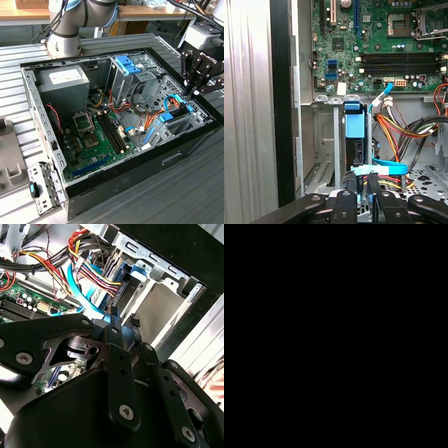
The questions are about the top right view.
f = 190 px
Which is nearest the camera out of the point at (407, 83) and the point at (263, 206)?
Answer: point at (407, 83)
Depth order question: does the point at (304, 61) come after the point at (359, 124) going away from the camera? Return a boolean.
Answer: True
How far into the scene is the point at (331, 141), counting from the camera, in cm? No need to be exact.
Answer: 37
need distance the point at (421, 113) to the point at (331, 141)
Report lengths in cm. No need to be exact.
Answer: 19
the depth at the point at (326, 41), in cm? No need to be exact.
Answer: 35
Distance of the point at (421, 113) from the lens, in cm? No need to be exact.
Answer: 35
